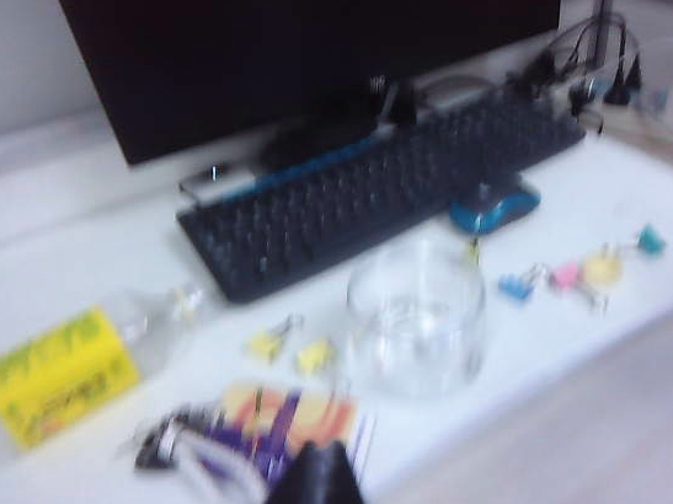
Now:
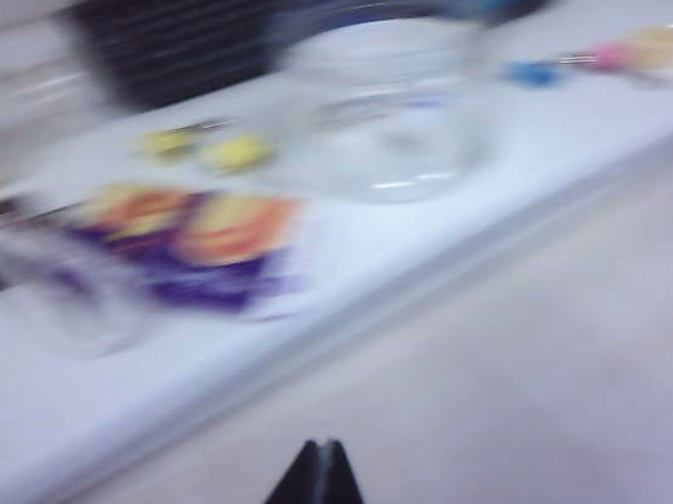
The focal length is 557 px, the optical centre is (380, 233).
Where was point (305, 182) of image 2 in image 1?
[362, 382]
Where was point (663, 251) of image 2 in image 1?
[604, 423]
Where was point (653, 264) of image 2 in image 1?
[596, 435]
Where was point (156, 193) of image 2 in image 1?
[268, 393]
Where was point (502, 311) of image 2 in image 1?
[493, 470]
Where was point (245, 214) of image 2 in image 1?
[326, 412]
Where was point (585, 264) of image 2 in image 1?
[550, 433]
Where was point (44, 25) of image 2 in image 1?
[153, 208]
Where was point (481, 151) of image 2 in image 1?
[477, 359]
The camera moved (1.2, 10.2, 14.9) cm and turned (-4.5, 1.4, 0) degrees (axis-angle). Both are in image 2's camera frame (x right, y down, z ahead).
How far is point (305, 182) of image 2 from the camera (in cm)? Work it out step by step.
Match in image 1: (362, 382)
Lens distortion: small
With the camera's turn undone = (362, 382) rotated by (4.5, -1.4, 0) degrees = (349, 336)
Parallax in y = 336 - 182 = 154 px
Pixels from centre = 336 - 233 = 103 px
Depth = (focal length × move down - pixels from centre × move ahead) / parallax = (557 × 10.2 - 103 × 14.9) / 154 = (5681.4 - 1534.7) / 154 = 4146.7 / 154 = 26.9 cm
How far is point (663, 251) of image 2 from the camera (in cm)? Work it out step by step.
Match in image 1: (604, 423)
Lens distortion: small
With the camera's turn undone = (604, 423) rotated by (4.5, -1.4, 0) degrees = (583, 374)
Parallax in y = 374 - 251 = 123 px
Pixels from centre = 374 - 233 = 141 px
Depth = (focal length × move down - pixels from centre × move ahead) / parallax = (557 × 10.2 - 141 × 14.9) / 123 = (5681.4 - 2100.9) / 123 = 3580.5 / 123 = 29.1 cm
